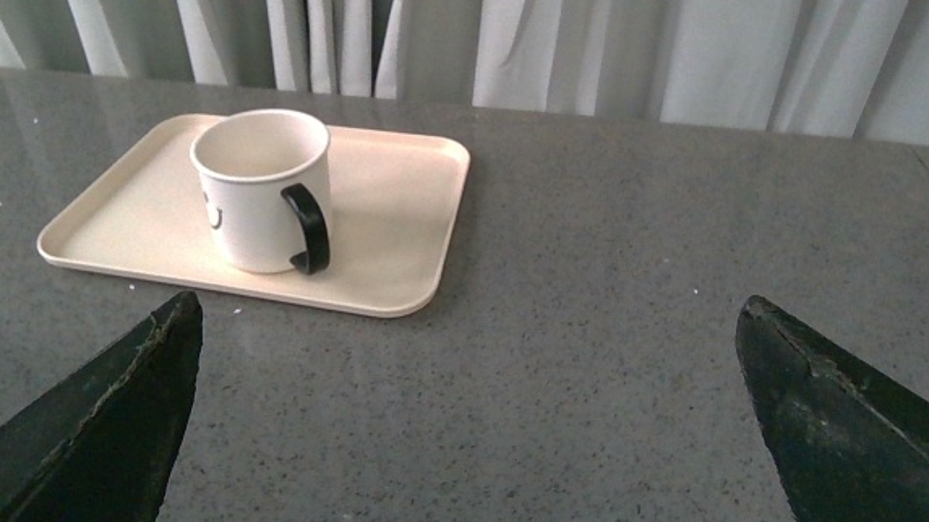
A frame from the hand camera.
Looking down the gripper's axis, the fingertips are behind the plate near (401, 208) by 36.7 centimetres.
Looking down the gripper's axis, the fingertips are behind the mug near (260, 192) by 26.8 centimetres.
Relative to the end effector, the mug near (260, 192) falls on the left.
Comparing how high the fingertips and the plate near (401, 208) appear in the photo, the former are lower.
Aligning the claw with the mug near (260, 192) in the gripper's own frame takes 10.7 centimetres to the left and 14.7 centimetres down.
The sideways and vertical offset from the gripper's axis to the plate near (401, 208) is 2.2 centimetres to the left and 22.4 centimetres down.
